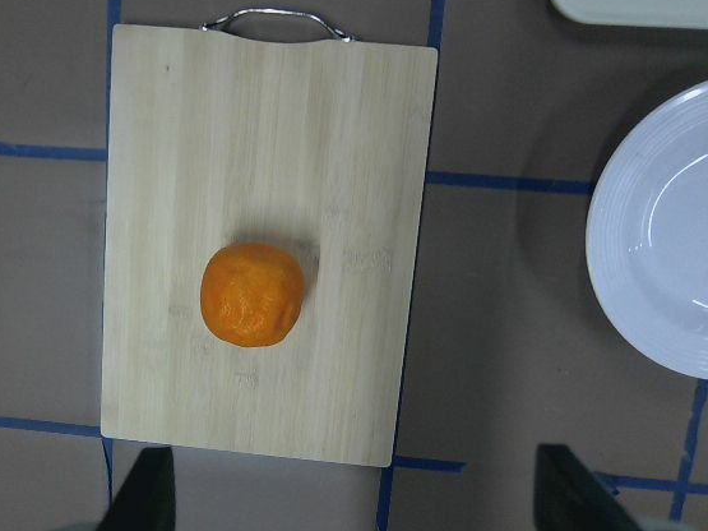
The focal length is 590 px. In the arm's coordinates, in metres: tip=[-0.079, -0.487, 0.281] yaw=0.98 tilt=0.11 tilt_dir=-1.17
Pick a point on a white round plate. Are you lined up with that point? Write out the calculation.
White round plate: at (647, 226)
Going straight down, the gripper lands at: (344, 251)
Offset right in the picture ≈ 0.208 m
Offset up in the picture ≈ 0.019 m
Picture right, in the arm's axes = (cos(yaw), sin(yaw)) = (cos(0.98), sin(0.98)) = (0.557, 0.830)
Picture up, in the arm's axes = (-sin(yaw), cos(yaw)) = (-0.830, 0.557)
Move = offset right · picture right + offset up · picture up = 0.208 · (0.557, 0.830) + 0.019 · (-0.830, 0.557) = (0.100, 0.183) m
New position = tip + move = (-0.079, -0.487) + (0.100, 0.183) = (0.021, -0.304) m
Distance to move = √(0.100² + 0.183²) = 0.209 m
Lined up (within 0.02 m)? 0.209 ≥ 0.02, so no
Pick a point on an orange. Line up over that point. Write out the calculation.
Orange: at (253, 285)
Going straight down, the gripper lands at: (344, 251)
Offset right in the picture ≈ -0.058 m
Offset up in the picture ≈ -0.009 m
Picture right, in the arm's axes = (cos(yaw), sin(yaw)) = (cos(0.98), sin(0.98)) = (0.557, 0.830)
Picture up, in the arm's axes = (-sin(yaw), cos(yaw)) = (-0.830, 0.557)
Move = offset right · picture right + offset up · picture up = -0.058 · (0.557, 0.830) + (-0.009) · (-0.830, 0.557) = (-0.025, -0.053) m
New position = tip + move = (-0.079, -0.487) + (-0.025, -0.053) = (-0.104, -0.540) m
Distance to move = √((-0.025)² + (-0.053)²) = 0.059 m
Lined up to begin with (within 0.02 m)? 0.059 ≥ 0.02, so no
